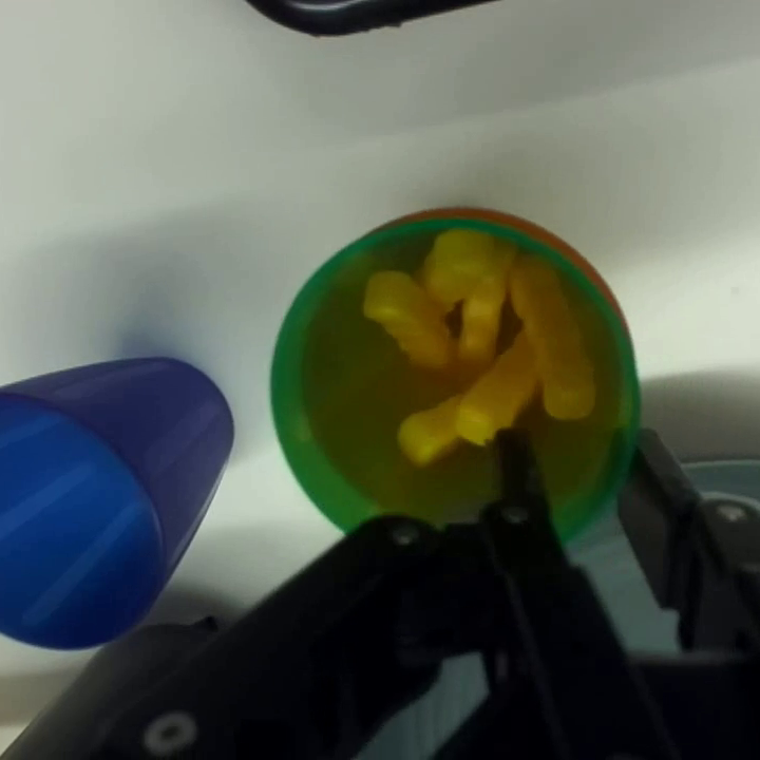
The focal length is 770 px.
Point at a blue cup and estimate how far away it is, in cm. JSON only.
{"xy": [62, 468], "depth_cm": 27.7}
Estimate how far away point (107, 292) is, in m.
0.276
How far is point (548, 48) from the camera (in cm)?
22.6
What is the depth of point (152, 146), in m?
0.256
